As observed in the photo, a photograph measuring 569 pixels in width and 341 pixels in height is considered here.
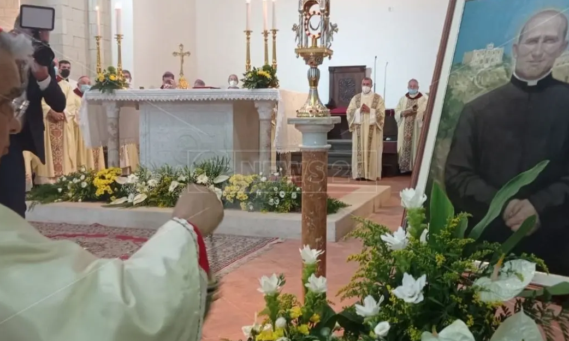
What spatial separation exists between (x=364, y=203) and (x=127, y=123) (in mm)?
2656

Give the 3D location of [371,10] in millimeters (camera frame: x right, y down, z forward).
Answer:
(1700, -3146, 10481)

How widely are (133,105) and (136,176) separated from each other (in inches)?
45.2

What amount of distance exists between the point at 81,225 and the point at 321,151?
247 centimetres

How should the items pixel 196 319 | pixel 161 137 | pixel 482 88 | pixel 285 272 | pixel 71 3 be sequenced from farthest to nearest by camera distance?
pixel 161 137 > pixel 285 272 > pixel 71 3 > pixel 482 88 > pixel 196 319

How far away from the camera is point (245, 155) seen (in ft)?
17.1

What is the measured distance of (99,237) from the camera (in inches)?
101

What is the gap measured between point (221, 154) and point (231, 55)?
6.63 metres

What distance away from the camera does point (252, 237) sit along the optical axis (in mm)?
4219

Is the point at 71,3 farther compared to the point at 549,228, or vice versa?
the point at 71,3

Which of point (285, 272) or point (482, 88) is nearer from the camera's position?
point (482, 88)

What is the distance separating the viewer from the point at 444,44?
162cm

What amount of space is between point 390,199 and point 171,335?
5617 mm

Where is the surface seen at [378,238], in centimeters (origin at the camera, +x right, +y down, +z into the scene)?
(25, 18, 139)

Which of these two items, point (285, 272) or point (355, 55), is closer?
point (285, 272)

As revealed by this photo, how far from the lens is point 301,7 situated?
211 centimetres

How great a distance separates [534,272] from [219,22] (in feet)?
34.6

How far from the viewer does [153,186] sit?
3.98 m

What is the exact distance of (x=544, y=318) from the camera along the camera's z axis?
4.15ft

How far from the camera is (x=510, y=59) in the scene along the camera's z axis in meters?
1.48

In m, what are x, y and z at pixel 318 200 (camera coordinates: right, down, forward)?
(0.14, 0.13, 2.23)

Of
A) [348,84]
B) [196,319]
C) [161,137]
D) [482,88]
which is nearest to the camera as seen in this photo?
[196,319]

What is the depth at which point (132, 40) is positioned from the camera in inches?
315
